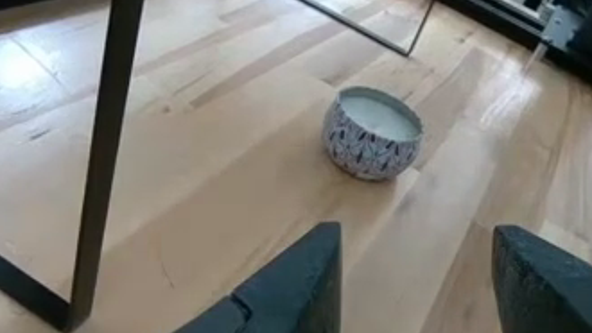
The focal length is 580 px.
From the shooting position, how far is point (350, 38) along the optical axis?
0.53 m

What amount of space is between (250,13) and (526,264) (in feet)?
1.47

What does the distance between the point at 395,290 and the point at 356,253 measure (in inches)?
1.14

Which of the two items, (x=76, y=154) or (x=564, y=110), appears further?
(x=564, y=110)

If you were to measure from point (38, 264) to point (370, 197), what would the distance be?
0.18 meters

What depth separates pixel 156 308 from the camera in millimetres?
245

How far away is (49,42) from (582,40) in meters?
0.58

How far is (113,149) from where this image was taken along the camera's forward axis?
175 millimetres

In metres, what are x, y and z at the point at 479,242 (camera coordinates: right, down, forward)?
(0.113, 0.047, 0.346)

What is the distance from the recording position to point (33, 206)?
26.9 cm

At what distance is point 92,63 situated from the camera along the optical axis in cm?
36.8

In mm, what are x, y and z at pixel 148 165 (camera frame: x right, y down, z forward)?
(-75, -1, 312)

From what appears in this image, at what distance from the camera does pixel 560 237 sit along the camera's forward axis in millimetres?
378

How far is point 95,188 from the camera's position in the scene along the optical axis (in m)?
0.18

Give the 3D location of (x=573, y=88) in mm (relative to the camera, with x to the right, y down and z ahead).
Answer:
(313, -88, 623)

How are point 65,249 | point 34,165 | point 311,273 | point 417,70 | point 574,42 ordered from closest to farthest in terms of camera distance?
point 311,273 < point 65,249 < point 34,165 < point 417,70 < point 574,42

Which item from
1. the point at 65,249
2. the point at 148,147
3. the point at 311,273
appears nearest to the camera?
the point at 311,273

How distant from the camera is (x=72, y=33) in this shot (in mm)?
389

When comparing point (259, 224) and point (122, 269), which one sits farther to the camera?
point (259, 224)

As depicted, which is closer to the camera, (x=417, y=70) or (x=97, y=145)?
(x=97, y=145)

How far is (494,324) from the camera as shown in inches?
11.55

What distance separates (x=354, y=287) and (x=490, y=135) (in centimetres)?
24.0

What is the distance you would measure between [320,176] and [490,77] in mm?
300
